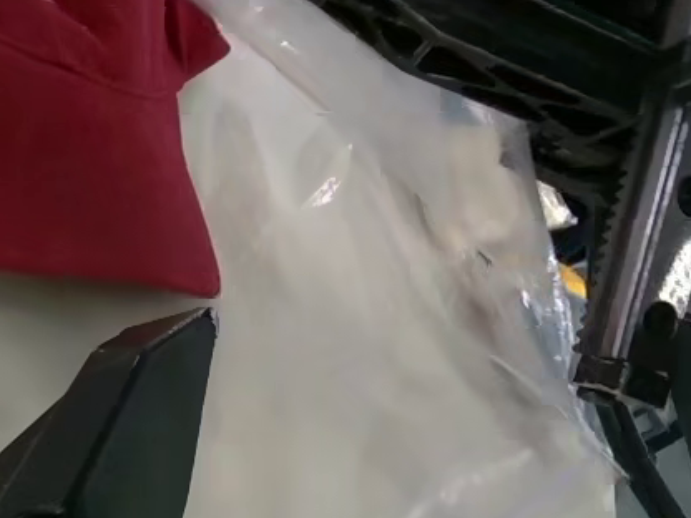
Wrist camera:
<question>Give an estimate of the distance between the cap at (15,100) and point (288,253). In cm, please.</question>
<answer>10.1</answer>
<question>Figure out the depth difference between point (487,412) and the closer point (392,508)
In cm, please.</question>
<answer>7.5</answer>
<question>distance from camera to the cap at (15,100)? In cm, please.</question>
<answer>15.4</answer>
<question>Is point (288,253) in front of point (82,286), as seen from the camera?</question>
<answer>No.</answer>
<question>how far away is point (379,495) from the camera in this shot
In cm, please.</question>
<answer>20.1</answer>
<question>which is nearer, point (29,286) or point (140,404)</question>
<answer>point (140,404)</answer>
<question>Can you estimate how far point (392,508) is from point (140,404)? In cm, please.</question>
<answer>14.9</answer>
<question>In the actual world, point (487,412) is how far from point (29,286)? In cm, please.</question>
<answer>19.3</answer>
